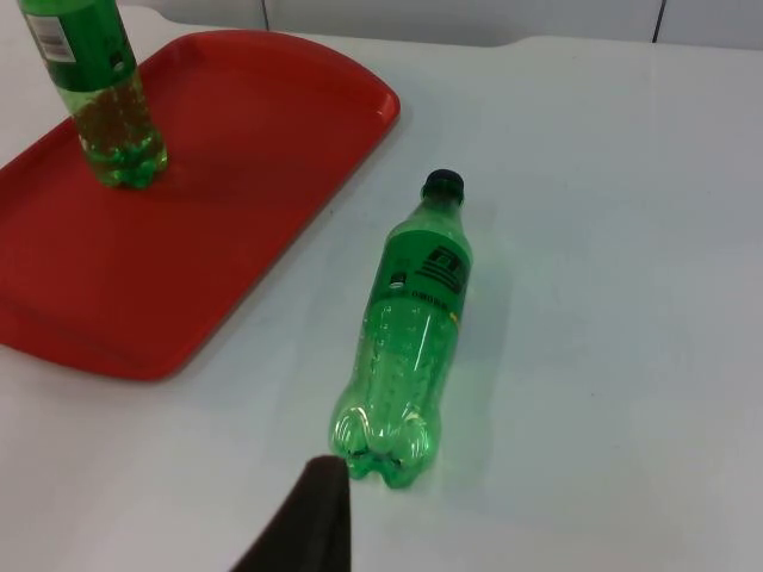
| camera-to-green plastic bottle seen at (408, 329) distance (cm) | 42.6 |
| the green plastic bottle seen at (408, 329) width across (cm) | 6.0 |
| Distance (the black cap seen at (445, 184), the green plastic bottle seen at (408, 329)) (cm) | 15.0 |
